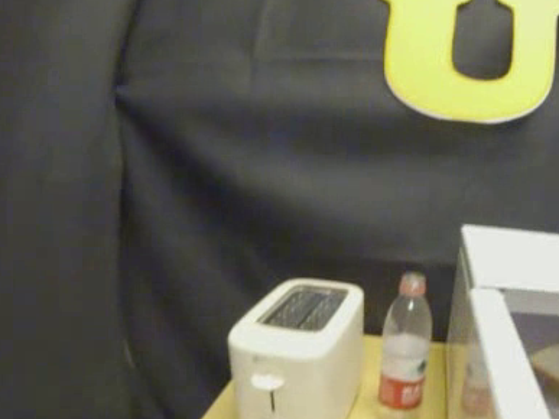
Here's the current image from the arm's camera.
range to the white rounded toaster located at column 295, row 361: 19.1 inches
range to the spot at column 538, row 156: 28.3 inches
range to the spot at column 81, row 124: 29.6 inches
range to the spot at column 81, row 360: 30.0 inches
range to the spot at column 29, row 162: 25.9 inches
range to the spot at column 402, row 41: 29.8 inches
